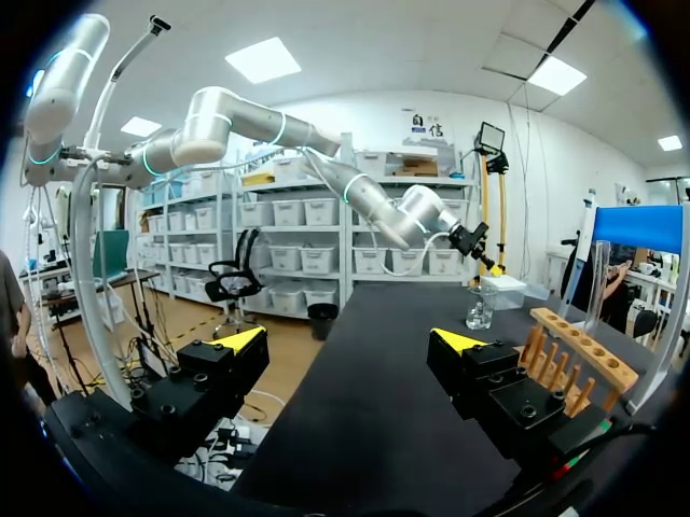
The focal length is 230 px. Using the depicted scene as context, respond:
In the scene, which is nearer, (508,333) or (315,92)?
(508,333)

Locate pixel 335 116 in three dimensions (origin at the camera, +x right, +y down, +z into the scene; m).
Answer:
(-0.161, -1.592, 2.357)

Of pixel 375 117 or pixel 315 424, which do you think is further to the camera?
pixel 375 117

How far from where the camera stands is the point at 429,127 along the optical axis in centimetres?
218.0

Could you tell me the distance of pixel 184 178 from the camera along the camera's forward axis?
105.86 inches

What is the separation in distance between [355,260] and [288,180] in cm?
96.8

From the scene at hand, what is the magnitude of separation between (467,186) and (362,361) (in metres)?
2.054

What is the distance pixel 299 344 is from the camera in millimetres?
1756

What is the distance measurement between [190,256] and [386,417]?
2.942 m

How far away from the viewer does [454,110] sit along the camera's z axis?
209.6 cm

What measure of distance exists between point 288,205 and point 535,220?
277.9cm

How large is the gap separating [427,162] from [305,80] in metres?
1.663

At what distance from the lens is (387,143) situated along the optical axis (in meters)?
2.283

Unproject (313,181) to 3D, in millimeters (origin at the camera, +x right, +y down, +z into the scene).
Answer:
(-326, -629, 1964)

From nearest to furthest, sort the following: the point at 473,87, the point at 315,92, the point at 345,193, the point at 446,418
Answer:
1. the point at 446,418
2. the point at 345,193
3. the point at 473,87
4. the point at 315,92

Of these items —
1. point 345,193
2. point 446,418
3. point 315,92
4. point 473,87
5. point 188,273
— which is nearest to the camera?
point 446,418

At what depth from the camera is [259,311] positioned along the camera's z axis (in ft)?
7.225

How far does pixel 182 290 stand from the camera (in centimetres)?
246.7

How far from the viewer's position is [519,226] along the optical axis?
6.798ft

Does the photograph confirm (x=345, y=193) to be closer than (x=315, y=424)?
No

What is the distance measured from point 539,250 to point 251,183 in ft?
11.117

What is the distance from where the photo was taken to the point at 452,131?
2.136 metres

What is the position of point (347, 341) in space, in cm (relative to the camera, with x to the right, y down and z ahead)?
(-0.3, 16.8, 40.0)
